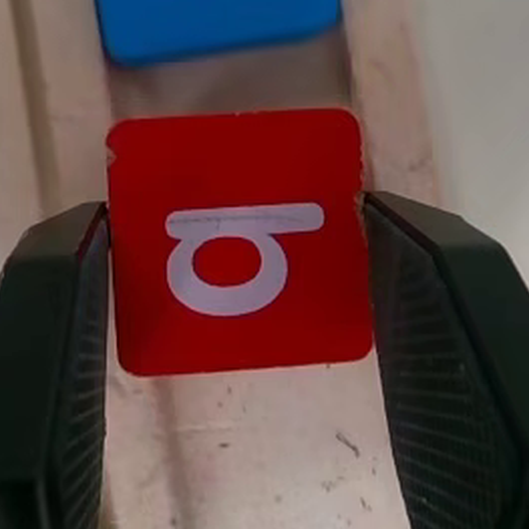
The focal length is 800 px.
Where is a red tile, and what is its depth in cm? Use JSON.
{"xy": [240, 248], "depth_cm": 9.6}
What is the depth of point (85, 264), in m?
0.081
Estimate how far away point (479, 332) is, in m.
0.066
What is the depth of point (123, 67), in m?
0.111
